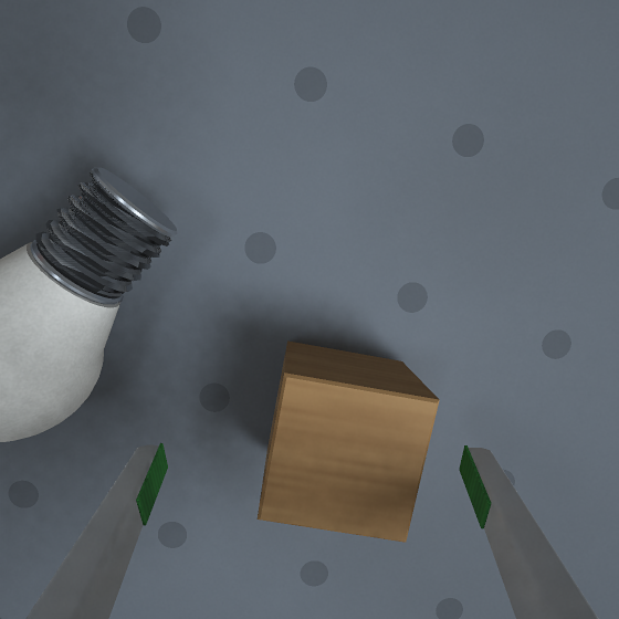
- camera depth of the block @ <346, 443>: 10 centimetres
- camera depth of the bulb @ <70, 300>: 10 centimetres
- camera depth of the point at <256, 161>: 13 centimetres
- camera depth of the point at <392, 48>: 13 centimetres
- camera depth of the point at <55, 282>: 10 centimetres
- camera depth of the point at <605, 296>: 14 centimetres
